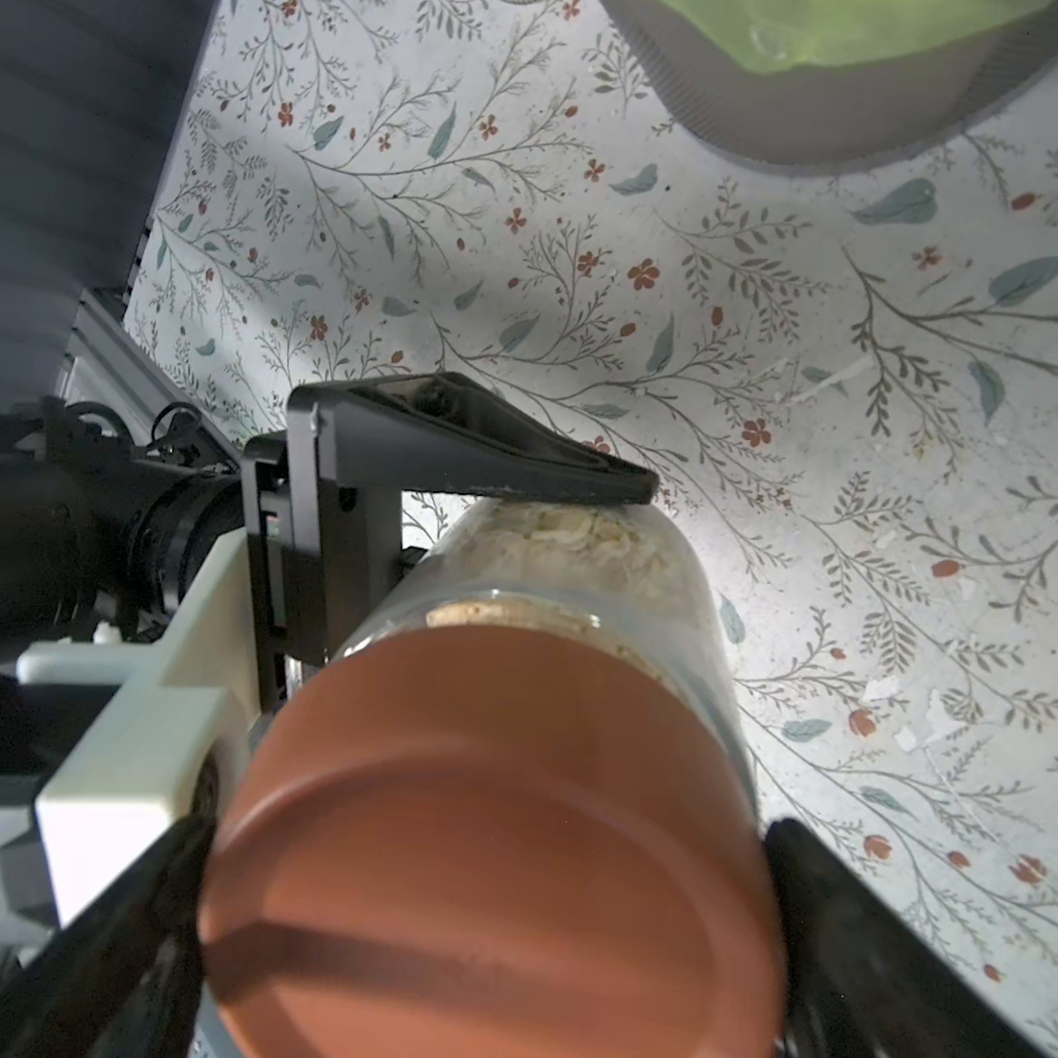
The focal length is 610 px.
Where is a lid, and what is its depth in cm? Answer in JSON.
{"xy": [489, 878], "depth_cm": 7.5}
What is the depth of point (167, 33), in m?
0.557
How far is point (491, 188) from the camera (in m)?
0.398
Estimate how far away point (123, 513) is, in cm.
20.6
